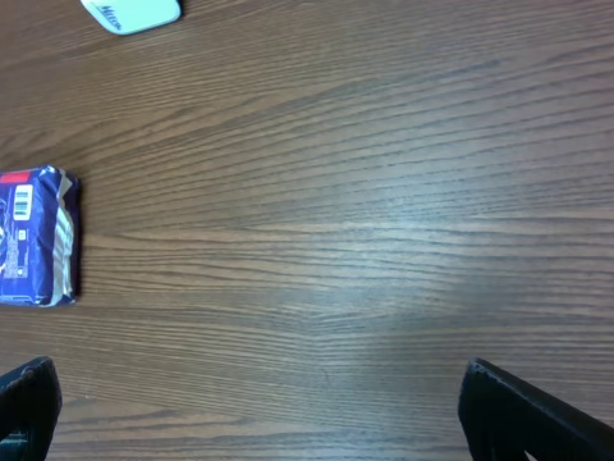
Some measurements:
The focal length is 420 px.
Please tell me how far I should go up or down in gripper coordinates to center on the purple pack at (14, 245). 10.4 centimetres down.
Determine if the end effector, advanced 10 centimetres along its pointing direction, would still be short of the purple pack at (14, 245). Yes.
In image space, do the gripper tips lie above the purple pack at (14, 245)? No.
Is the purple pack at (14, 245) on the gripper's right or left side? left
